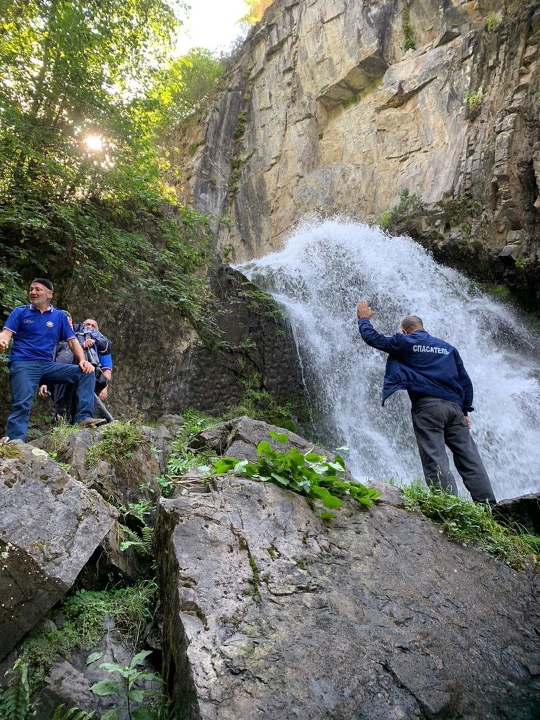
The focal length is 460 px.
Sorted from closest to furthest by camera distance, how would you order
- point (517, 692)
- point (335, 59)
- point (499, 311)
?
point (517, 692)
point (499, 311)
point (335, 59)

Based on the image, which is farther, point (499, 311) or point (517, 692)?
point (499, 311)

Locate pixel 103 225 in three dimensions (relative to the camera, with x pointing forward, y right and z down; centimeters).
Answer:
(789, -286, -231)

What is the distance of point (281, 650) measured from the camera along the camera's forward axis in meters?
2.05

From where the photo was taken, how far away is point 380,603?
2.46 meters

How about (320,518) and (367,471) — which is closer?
(320,518)

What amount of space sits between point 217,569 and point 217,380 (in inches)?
252

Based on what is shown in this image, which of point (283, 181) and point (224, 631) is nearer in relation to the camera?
point (224, 631)

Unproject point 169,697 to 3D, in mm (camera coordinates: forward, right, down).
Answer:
(2061, -454, 1515)

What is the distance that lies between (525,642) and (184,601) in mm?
1772

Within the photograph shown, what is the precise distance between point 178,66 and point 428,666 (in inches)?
517

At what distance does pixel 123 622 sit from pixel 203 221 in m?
8.49

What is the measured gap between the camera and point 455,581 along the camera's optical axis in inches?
109

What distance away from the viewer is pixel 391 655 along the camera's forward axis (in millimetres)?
2115

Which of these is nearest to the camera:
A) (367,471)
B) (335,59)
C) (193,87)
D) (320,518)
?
(320,518)

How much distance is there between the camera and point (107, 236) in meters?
7.80

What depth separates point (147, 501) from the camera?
369 centimetres

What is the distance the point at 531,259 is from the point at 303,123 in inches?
534

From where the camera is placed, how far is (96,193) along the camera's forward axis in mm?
8062

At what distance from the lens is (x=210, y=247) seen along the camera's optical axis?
10688 mm

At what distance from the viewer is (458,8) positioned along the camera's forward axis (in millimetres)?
17172

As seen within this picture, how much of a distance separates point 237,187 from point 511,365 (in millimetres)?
17084

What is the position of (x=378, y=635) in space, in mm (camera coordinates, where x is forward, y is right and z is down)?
(2230, 527, 1338)
